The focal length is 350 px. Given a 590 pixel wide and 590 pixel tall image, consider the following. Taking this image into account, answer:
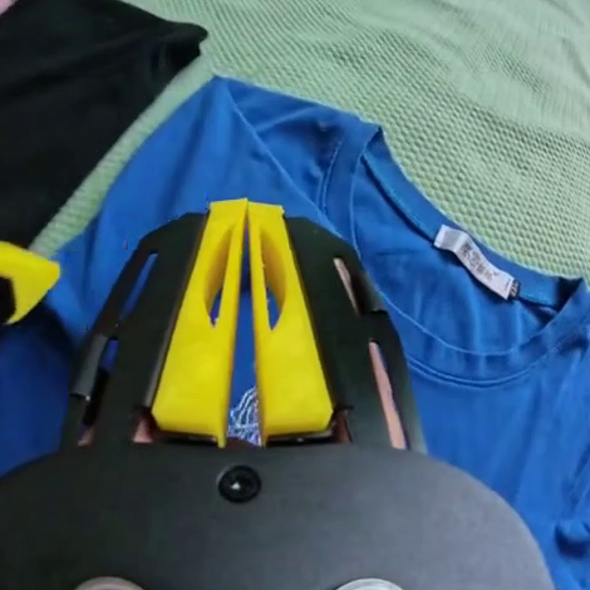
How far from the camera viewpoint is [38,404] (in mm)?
163

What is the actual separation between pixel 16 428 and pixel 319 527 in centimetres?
20.0

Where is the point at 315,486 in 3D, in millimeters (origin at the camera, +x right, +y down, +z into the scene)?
(4, 30, 53)

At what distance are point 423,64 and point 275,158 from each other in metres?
0.175

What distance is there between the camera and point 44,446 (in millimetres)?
159

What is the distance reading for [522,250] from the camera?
23.0cm

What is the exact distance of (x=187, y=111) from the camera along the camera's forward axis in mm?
202

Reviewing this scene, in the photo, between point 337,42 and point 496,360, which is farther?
point 337,42

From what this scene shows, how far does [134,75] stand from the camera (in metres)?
0.207

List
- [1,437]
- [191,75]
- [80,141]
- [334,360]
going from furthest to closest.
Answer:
[191,75] → [80,141] → [1,437] → [334,360]

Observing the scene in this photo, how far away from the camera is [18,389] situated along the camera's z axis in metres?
0.163

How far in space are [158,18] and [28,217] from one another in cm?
20.3

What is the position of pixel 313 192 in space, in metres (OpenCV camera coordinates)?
(0.012, -0.063, 0.211)

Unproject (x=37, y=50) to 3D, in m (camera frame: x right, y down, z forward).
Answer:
(-0.221, -0.199, 0.197)

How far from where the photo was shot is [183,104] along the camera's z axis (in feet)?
0.668

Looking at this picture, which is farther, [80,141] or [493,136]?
[493,136]

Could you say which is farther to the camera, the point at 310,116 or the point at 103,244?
the point at 310,116

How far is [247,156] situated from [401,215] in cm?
10.5

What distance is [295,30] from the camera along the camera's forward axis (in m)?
0.252

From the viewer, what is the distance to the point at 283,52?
242 mm

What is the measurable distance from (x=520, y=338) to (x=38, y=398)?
0.982 feet

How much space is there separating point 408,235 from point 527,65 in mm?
272

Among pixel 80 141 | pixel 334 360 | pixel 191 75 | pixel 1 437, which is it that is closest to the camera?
pixel 334 360
